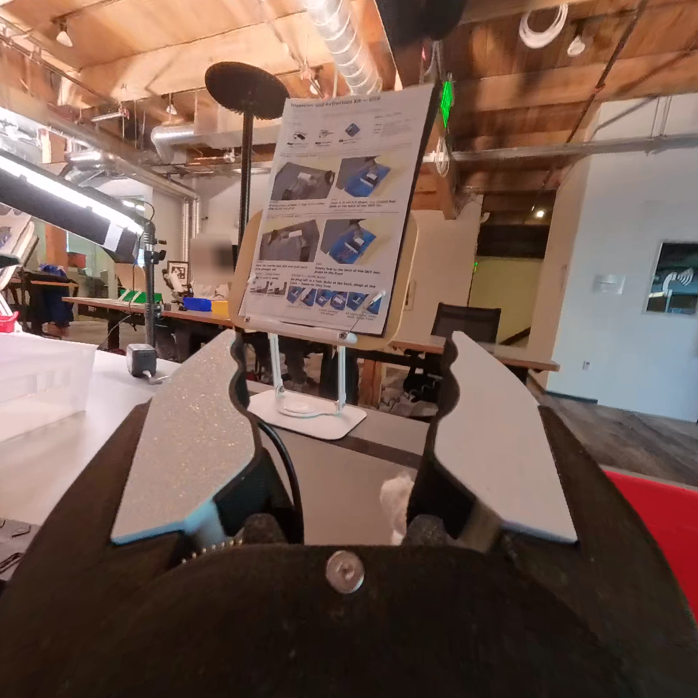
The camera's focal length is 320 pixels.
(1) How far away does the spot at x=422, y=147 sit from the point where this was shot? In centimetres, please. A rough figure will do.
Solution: I'd estimate 52 centimetres.
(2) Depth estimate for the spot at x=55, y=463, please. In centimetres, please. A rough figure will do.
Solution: It's roughly 35 centimetres from the lens.
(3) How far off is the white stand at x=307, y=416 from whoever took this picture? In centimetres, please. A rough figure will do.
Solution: Its depth is about 56 centimetres.
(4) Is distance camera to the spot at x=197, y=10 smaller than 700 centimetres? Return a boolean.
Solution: true
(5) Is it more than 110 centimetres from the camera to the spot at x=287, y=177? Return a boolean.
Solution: false
